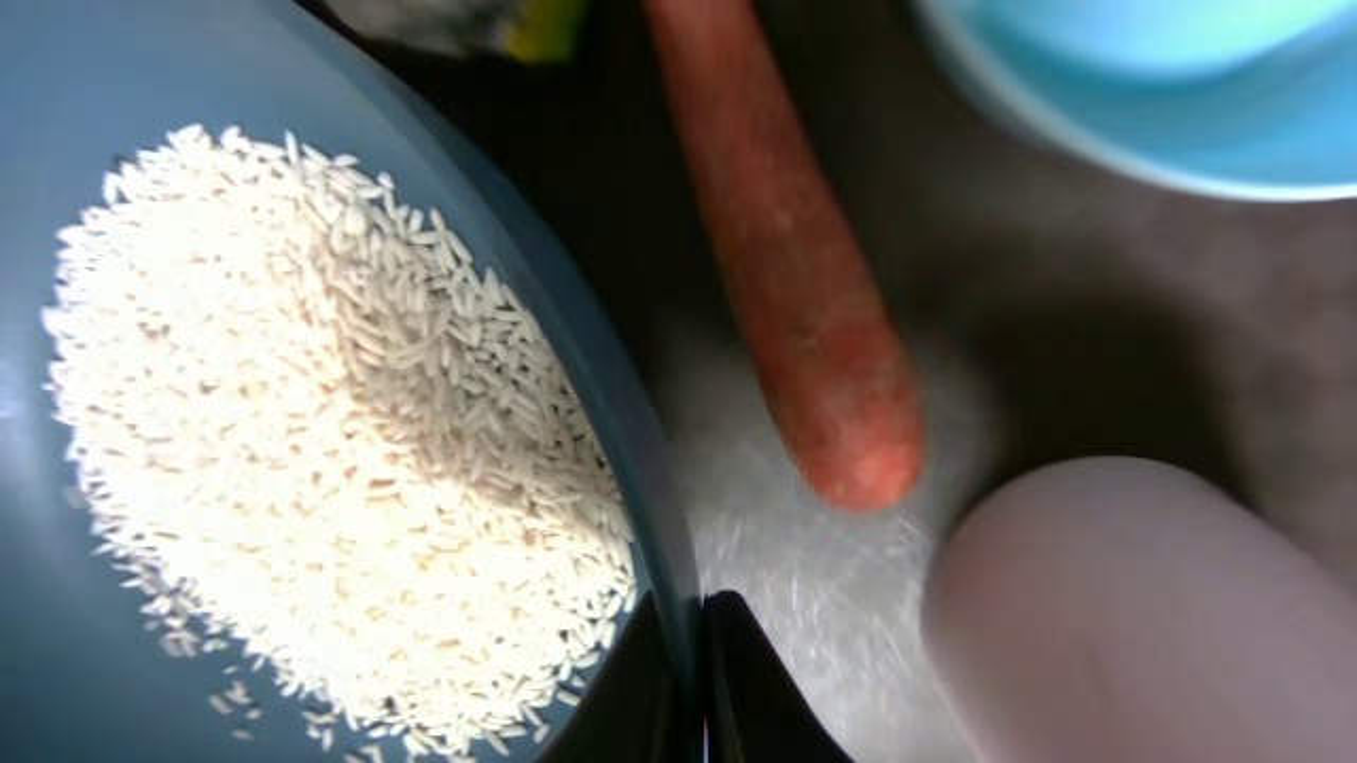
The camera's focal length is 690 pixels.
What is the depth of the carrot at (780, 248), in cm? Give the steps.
Real size ≈ 2.5 cm
Edge pixels: (721, 270), (846, 224)
Apparent size = √((846 - 721)² + (270 - 224)²) = 133 px
Depth = focal length · real size / apparent size = 690 · 2.5 / 133 = 13.0 cm
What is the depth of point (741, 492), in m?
0.161
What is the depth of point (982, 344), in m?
0.148
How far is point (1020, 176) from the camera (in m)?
0.141
